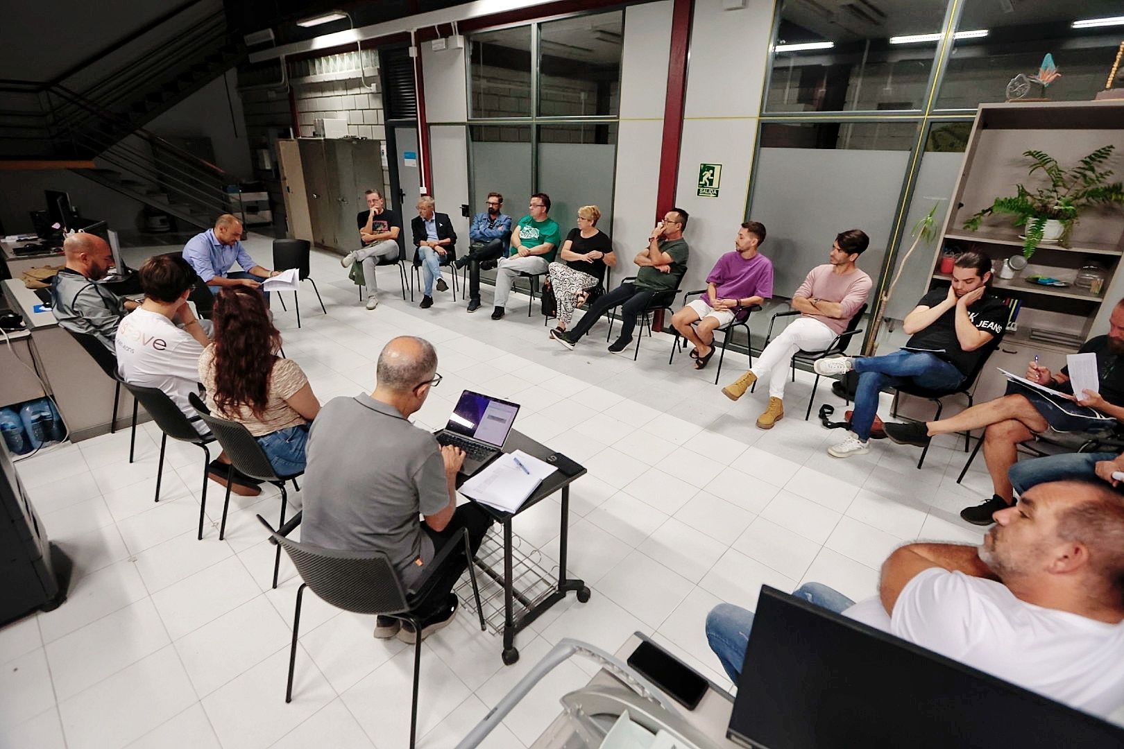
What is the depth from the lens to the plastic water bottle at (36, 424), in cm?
319.3
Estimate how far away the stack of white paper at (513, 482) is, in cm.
187.0
